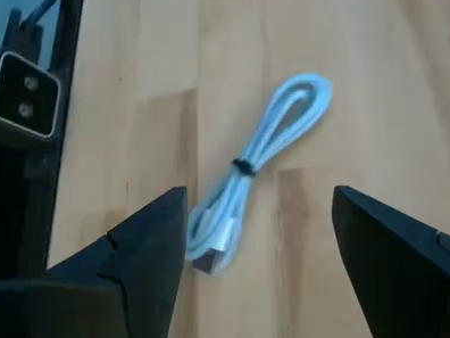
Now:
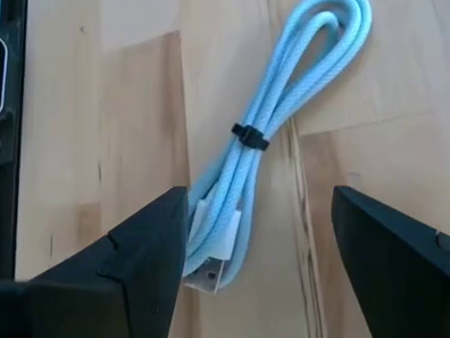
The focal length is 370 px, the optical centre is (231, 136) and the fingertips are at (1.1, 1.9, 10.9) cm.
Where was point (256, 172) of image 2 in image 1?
[247, 192]
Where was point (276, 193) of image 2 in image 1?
[259, 209]
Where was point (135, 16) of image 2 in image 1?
[164, 74]
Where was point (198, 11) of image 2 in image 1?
[212, 76]
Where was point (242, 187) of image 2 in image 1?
[236, 202]
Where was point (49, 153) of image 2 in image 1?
[85, 170]
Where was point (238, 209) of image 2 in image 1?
[232, 217]
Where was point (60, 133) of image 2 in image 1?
[96, 156]
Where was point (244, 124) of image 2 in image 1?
[242, 158]
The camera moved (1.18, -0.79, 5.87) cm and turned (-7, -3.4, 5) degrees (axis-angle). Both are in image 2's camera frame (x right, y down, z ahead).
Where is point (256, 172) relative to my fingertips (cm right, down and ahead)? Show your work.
Match in image 1: (247, 192)
Lens distortion: small
Without the rotation = (247, 192) rotated by (7, 3.4, -5) degrees = (272, 144)
Shift in y = 144 - 172 = -28 px
Pixels from centre = 144 - 136 = 8 px
Depth = (focal length * move down - pixels from centre * move ahead) / shift = (370 * (-0.79) - 8 * 5.87) / (-28) = (-292.3 - 46.96) / (-28) = -339.26 / (-28) = 12.1 cm
Right of the camera = (x - centre x) * depth / focal length = (256 - 231) * 12.1 / 370 = 0.8 cm
Down from the camera = (y - centre y) * depth / focal length = (172 - 136) * 12.1 / 370 = 1.2 cm
From the fingertips = (right, down, depth) - fingertips = (0.8, 1.2, 12.1) - (1.1, 1.9, 10.9) = (-0.3, -0.7, 1.2) cm
Between the fingers? maybe
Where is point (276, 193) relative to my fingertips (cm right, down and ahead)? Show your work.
Match in image 1: (259, 209)
Lens distortion: small
Without the rotation = (259, 209) rotated by (7, 3.4, -5) degrees = (285, 160)
Shift in y = 160 - 193 = -33 px
Pixels from centre = 160 - 136 = 24 px
Depth = (focal length * move down - pixels from centre * move ahead) / shift = (370 * (-0.79) - 24 * 5.87) / (-33) = (-292.3 - 140.88) / (-33) = -433.18 / (-33) = 13.1 cm
Right of the camera = (x - centre x) * depth / focal length = (276 - 231) * 13.1 / 370 = 1.6 cm
Down from the camera = (y - centre y) * depth / focal length = (193 - 136) * 13.1 / 370 = 2.0 cm
From the fingertips = (right, down, depth) - fingertips = (1.6, 2.0, 13.1) - (1.1, 1.9, 10.9) = (0.5, 0.1, 2.2) cm
Between the fingers? no
